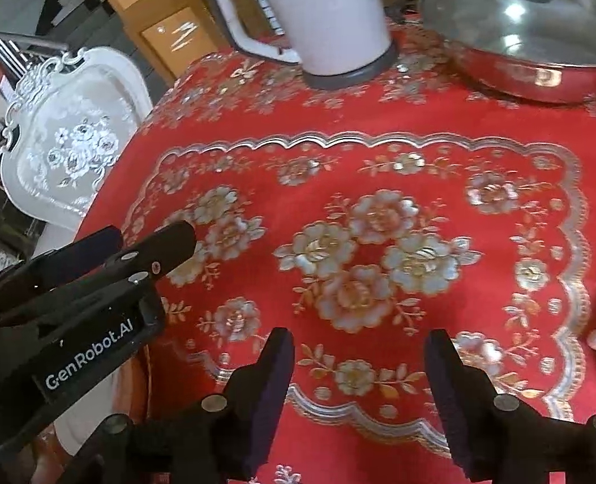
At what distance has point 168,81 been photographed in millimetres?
1279

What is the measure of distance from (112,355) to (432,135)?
0.33 meters

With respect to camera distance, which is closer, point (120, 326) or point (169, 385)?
point (120, 326)

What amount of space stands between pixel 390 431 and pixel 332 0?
1.372 feet

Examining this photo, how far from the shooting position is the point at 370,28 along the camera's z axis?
14.09 inches

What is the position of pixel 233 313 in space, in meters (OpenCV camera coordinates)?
(-0.062, 0.066, 0.320)

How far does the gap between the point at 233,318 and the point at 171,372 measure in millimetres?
92

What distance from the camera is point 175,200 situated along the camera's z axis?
45.1 cm

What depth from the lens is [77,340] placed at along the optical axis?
0.08 meters

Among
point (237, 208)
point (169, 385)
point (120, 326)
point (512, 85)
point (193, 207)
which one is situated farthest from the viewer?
point (193, 207)

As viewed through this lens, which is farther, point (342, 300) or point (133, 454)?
point (342, 300)

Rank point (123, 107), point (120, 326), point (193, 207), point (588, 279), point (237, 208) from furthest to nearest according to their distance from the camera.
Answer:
point (123, 107) → point (193, 207) → point (237, 208) → point (588, 279) → point (120, 326)

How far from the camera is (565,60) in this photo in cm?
28.7

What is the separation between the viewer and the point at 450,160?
0.30 metres

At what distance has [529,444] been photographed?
0.06 meters

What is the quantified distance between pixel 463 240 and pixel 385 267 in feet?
0.22

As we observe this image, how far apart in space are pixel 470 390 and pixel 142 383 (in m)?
0.29

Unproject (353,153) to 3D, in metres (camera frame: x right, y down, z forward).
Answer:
(0.056, -0.093, 0.351)

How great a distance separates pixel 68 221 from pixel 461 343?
1008 mm

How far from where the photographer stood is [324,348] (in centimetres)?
26.6

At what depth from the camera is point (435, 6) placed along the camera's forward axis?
324 millimetres

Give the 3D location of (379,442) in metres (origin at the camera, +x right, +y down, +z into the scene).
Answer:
(0.053, 0.143, 0.213)

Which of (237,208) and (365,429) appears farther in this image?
(237,208)
